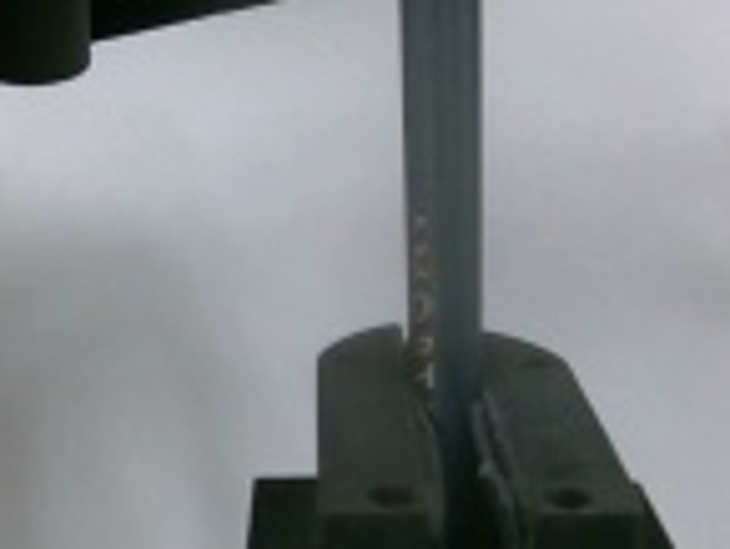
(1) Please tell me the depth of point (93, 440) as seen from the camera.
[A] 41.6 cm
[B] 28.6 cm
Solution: B
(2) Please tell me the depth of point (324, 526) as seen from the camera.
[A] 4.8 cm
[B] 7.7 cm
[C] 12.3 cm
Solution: B
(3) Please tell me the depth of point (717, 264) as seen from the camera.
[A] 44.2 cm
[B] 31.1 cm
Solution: B
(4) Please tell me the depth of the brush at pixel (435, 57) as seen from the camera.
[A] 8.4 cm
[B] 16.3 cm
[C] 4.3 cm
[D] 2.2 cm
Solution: A
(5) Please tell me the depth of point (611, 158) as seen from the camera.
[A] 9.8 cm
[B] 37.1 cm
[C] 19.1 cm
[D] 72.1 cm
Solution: B
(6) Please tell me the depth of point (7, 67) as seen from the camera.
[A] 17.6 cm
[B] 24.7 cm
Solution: B
